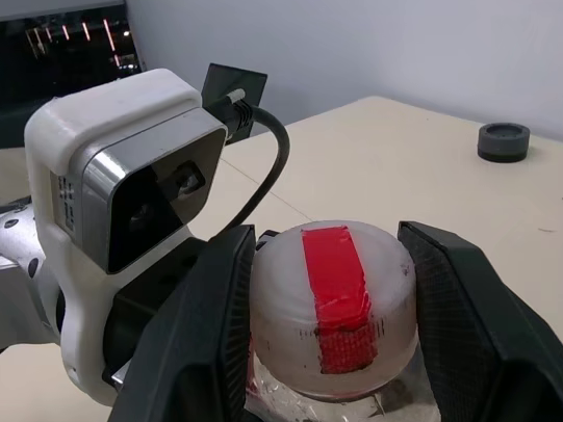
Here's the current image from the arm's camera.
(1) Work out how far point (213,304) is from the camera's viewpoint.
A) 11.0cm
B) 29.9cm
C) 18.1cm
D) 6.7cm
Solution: D)
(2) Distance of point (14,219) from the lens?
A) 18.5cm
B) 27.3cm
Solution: A)
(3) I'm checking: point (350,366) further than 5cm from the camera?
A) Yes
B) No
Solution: A)
